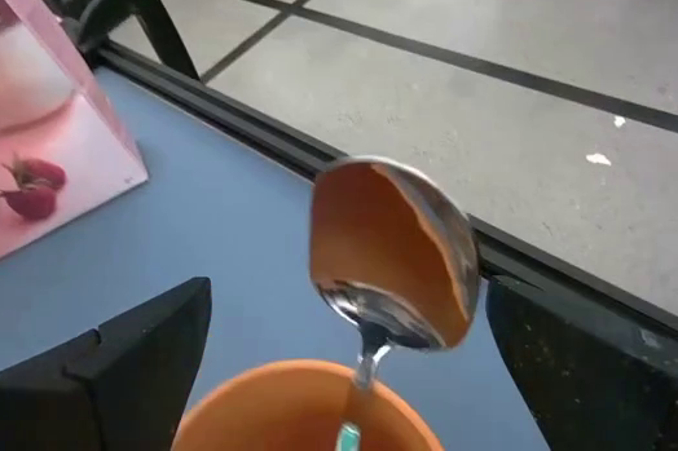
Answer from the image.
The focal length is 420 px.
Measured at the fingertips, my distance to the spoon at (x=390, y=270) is 2.4 centimetres.
